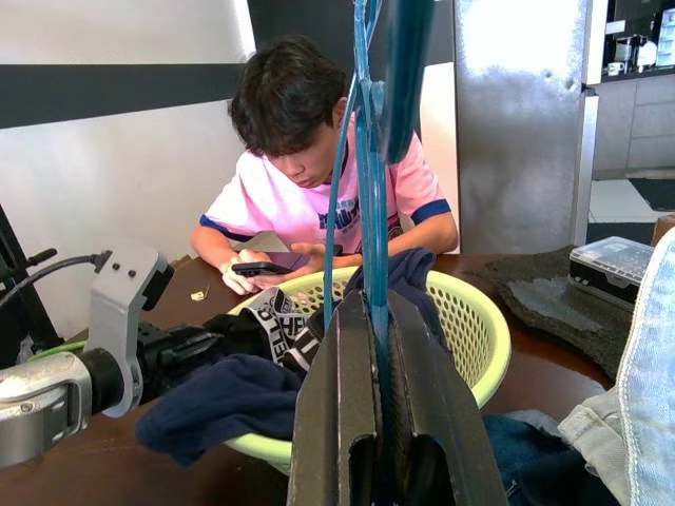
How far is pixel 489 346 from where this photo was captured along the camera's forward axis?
0.357 m

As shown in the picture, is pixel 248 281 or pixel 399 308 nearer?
pixel 399 308

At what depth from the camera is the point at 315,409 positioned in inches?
2.70

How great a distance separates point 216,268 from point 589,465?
715 millimetres

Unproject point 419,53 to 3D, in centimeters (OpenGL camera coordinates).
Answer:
(1.1, 2.7, -5.8)

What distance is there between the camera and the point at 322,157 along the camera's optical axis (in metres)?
0.729

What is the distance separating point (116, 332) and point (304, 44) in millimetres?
566

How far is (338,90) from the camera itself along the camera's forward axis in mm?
708

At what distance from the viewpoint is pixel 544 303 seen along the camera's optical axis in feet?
1.746

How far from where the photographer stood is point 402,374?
0.244 ft

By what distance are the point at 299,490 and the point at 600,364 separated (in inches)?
18.29

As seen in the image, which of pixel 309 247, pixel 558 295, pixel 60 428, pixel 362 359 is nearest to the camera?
pixel 362 359

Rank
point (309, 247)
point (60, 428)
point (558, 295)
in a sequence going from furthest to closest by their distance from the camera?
point (309, 247)
point (558, 295)
point (60, 428)

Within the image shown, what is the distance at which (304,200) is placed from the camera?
2.890 feet

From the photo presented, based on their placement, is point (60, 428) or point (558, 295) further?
point (558, 295)

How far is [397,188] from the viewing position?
0.825 m

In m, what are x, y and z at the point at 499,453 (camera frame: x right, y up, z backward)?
(0.125, -0.158, -0.328)

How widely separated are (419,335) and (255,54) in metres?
0.713

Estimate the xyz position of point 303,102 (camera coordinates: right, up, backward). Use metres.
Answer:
(-0.053, 0.229, -0.670)

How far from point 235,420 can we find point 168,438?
0.144 ft

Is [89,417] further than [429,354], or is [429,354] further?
[89,417]

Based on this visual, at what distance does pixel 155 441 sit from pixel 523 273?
0.510 metres

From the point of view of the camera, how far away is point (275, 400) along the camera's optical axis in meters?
0.319
